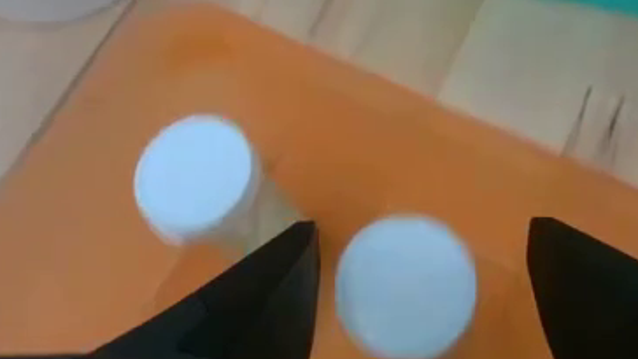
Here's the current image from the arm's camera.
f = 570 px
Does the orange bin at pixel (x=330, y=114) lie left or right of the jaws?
left
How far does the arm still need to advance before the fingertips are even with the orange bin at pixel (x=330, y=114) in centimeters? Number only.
8.8
